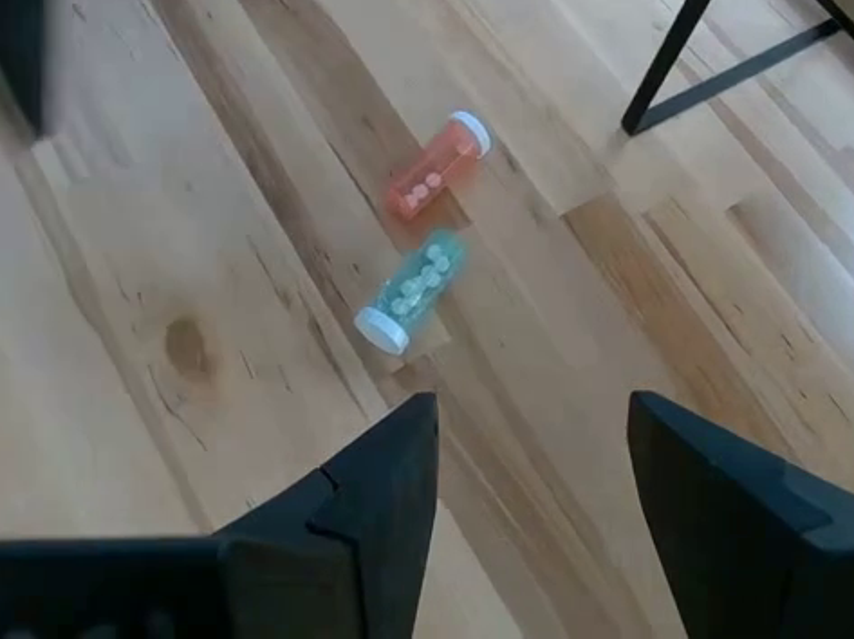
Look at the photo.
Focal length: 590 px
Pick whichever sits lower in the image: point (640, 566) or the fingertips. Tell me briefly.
In the image, point (640, 566) appears lower than the fingertips.
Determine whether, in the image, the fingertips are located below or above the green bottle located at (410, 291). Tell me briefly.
In the image, the fingertips are below the green bottle located at (410, 291).
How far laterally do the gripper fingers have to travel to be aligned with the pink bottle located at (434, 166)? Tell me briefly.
That's 0.041 meters to the left.
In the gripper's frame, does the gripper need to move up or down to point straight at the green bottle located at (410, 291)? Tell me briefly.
The gripper should go down.
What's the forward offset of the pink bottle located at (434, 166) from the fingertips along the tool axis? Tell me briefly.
Roughly 0.232 meters.
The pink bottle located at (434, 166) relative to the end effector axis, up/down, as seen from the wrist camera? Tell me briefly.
0.020 meters up in the tool frame.
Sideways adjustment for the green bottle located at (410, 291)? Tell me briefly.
Roughly 0.048 meters to the left.
